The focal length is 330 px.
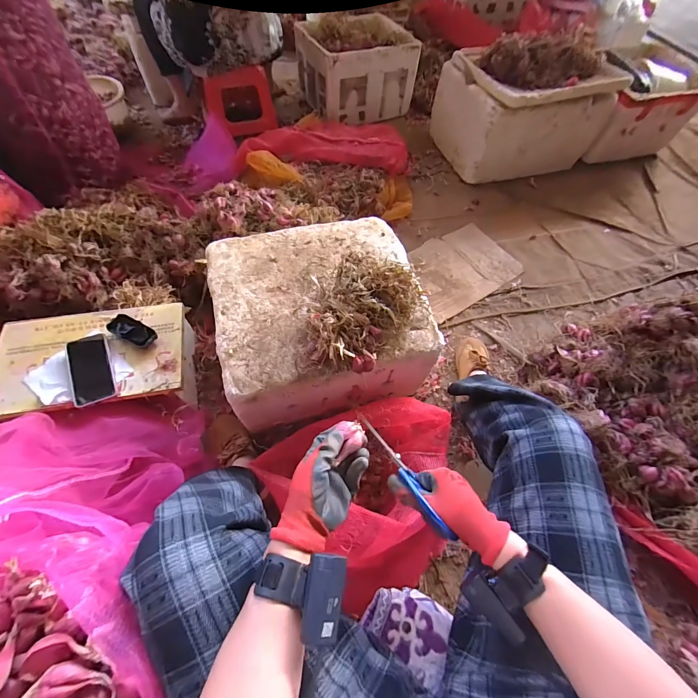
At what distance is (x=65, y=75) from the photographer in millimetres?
1016

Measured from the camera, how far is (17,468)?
54.8 centimetres

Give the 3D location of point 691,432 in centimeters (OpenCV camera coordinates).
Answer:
(86.5, 21.2, 83.1)

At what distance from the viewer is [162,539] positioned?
34.1 centimetres

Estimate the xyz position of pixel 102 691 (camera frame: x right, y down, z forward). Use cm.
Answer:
(-22.6, 31.4, 30.1)

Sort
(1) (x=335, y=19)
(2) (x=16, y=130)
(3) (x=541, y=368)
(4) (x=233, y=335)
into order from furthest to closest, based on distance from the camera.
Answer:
(1) (x=335, y=19), (2) (x=16, y=130), (3) (x=541, y=368), (4) (x=233, y=335)

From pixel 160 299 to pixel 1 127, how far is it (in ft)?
2.98

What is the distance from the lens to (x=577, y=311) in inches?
44.57

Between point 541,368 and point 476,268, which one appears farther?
point 476,268

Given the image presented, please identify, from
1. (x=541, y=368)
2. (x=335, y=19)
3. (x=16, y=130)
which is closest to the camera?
(x=541, y=368)

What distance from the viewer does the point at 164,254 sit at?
916 millimetres

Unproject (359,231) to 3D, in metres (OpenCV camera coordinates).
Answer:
(0.024, -0.283, 0.790)

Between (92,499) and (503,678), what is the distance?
707mm

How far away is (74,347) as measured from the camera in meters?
0.71

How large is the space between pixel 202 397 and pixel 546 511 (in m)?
0.78

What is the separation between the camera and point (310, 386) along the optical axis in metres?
0.65

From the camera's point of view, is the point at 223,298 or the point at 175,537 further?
the point at 223,298

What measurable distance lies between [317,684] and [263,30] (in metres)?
1.76

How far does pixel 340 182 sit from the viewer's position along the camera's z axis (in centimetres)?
123.7

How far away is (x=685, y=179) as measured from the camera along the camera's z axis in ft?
5.21

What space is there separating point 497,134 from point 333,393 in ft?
4.12

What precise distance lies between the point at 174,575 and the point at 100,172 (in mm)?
1478

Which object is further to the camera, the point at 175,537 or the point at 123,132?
the point at 123,132
